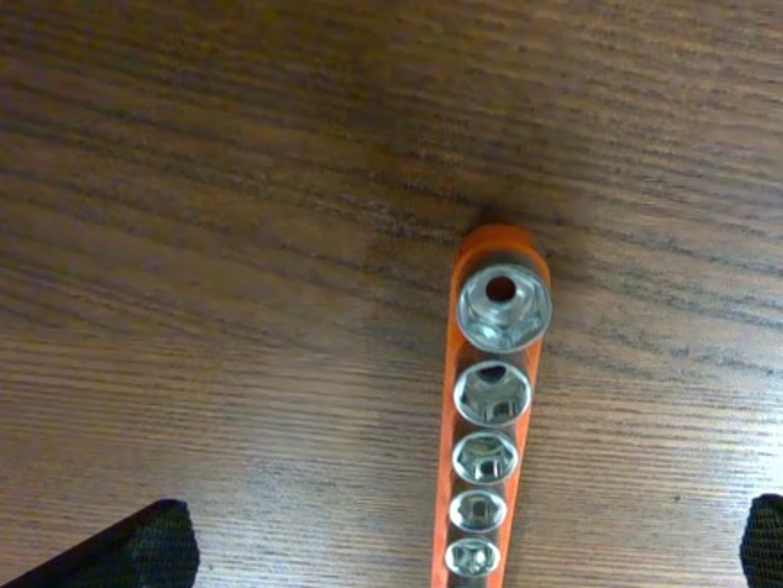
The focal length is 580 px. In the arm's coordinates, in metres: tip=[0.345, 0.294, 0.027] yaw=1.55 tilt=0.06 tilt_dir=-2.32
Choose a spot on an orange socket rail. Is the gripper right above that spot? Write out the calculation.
Orange socket rail: at (497, 243)
Spot straight below the gripper: (472, 463)
Offset right in the image ≈ 0.003 m
Offset up in the image ≈ 0.040 m
Image right, in the arm's axes = (cos(yaw), sin(yaw)) = (cos(1.55), sin(1.55)) = (0.021, 1.000)
Image up, in the arm's axes = (-sin(yaw), cos(yaw)) = (-1.000, 0.021)
Move = offset right × image right + offset up × image up = 0.003 × (0.021, 1.000) + 0.040 × (-1.000, 0.021) = (-0.040, 0.004) m
New position = tip + move = (0.345, 0.294) + (-0.040, 0.004) = (0.305, 0.298) m
Distance to move = √((-0.040)² + 0.004²) = 0.040 m
Lined up (within 0.02 m)? 0.040 ≥ 0.02, so no
